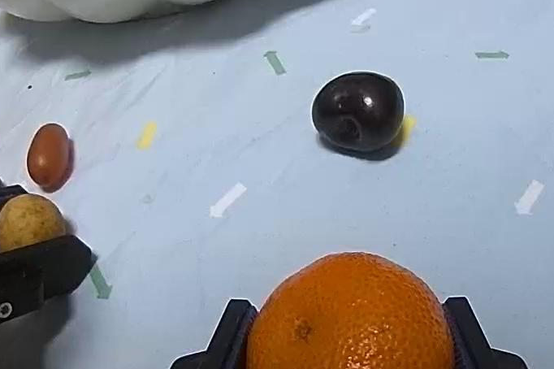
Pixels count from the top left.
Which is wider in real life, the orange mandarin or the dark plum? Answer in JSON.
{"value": "orange mandarin"}
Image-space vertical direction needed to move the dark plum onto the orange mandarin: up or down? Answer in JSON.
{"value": "down"}
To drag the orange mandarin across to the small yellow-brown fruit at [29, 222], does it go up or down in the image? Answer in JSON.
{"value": "up"}
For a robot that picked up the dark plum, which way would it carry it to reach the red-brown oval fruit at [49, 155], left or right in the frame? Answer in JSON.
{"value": "left"}
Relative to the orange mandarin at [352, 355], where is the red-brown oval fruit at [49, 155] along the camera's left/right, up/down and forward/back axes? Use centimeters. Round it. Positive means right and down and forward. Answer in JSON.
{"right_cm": -11, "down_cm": -4, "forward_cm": 8}
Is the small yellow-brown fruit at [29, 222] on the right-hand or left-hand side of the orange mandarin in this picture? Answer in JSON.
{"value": "left"}
